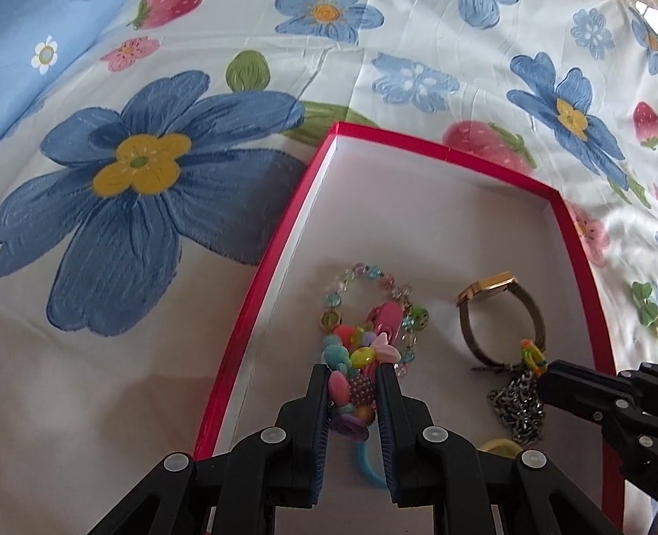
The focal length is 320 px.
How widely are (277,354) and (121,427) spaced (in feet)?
0.287

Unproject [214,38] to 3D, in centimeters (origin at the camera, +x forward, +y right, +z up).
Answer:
(31.2, -14.8, 28.8)

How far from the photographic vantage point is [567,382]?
11.7cm

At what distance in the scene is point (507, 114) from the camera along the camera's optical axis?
0.344 metres

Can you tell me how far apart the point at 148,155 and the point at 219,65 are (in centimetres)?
15.5

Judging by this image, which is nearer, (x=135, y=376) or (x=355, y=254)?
(x=135, y=376)

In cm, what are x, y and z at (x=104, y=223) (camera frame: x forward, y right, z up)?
(18.0, -15.3, 3.3)

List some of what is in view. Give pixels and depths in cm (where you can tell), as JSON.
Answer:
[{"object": "colourful charm bracelet", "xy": [356, 379]}, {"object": "metal chain", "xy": [521, 405]}, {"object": "bead bracelet", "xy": [374, 274]}, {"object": "red box", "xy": [264, 269], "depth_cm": 15.7}]

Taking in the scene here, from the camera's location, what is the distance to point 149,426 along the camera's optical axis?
11.8 cm

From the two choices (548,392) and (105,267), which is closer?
(548,392)

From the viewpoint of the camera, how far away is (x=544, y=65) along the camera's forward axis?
37.6 centimetres

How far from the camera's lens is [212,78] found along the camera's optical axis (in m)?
0.285

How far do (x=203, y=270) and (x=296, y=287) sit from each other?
2.10 inches

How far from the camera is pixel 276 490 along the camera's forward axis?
0.064 m

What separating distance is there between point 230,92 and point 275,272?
0.216 meters

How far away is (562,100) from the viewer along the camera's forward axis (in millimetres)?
399

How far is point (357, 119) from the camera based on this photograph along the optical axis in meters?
0.296

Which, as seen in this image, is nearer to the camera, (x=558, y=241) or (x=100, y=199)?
(x=100, y=199)
